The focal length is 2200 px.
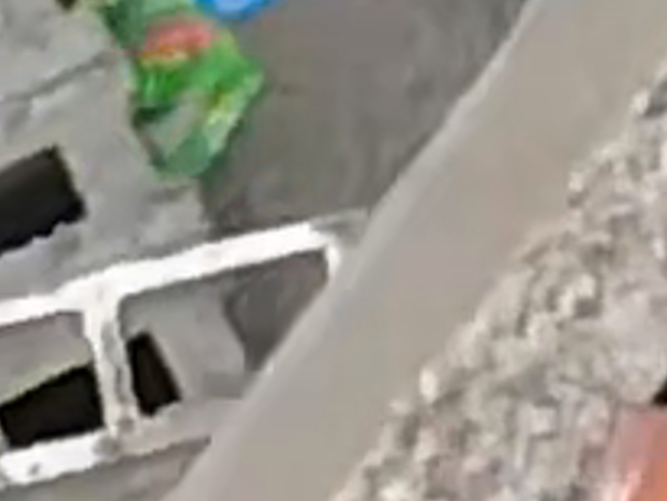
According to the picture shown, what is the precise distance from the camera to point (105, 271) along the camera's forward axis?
1039mm

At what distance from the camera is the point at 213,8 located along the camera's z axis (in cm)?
131.9

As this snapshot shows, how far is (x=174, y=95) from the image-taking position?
4.285 ft

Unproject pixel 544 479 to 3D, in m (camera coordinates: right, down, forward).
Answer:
(0.033, 0.035, 0.339)

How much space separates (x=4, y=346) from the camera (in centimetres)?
102.9

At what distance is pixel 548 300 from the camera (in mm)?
340

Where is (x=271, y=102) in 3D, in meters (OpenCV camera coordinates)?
(-0.036, -0.088, 1.301)

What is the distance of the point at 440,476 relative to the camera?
13.25 inches

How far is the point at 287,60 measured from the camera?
131.2 cm

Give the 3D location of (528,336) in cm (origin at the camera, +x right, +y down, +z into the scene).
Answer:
(3.0, 1.3, 33.9)

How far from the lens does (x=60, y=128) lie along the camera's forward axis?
3.450ft

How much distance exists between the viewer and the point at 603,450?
336 mm
